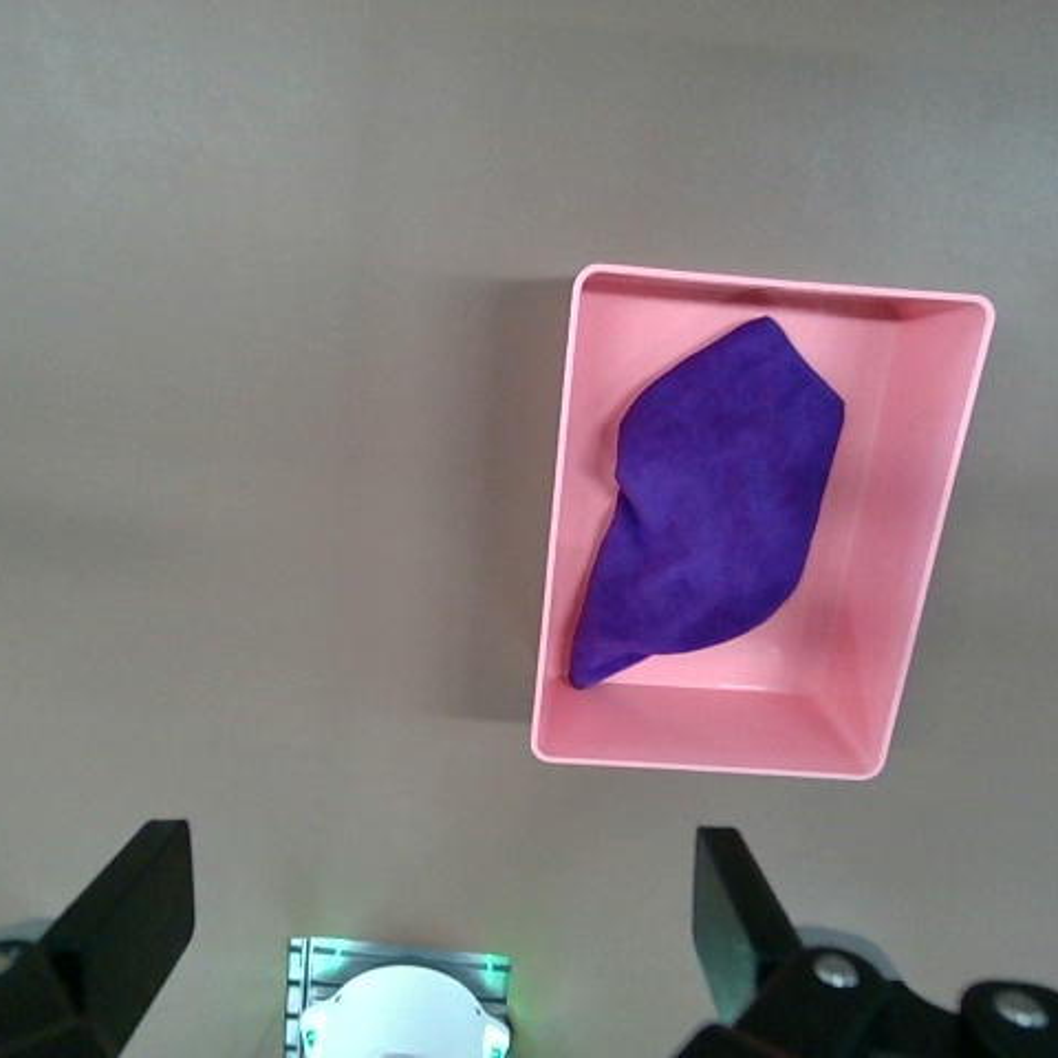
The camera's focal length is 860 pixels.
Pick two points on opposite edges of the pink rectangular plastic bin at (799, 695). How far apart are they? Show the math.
Physical span ≈ 25.1 cm
Opposite edges: (554, 509), (936, 544)
Span in the image = √((936 - 554)² + (544 - 509)²) = 384 px
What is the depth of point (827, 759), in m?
0.590
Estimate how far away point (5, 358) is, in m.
0.585
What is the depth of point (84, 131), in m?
0.540
